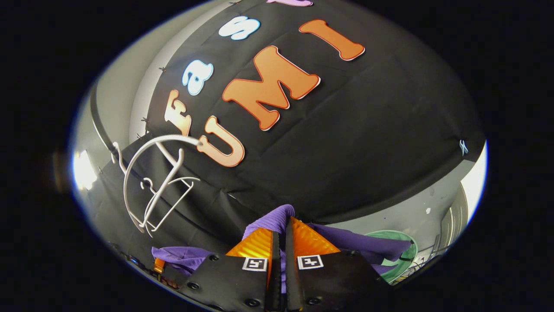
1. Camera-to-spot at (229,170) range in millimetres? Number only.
879
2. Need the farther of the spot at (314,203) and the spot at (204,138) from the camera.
spot at (314,203)
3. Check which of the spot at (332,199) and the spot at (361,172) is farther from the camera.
spot at (332,199)
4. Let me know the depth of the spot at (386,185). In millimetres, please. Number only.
731
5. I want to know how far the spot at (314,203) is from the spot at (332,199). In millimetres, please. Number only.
147
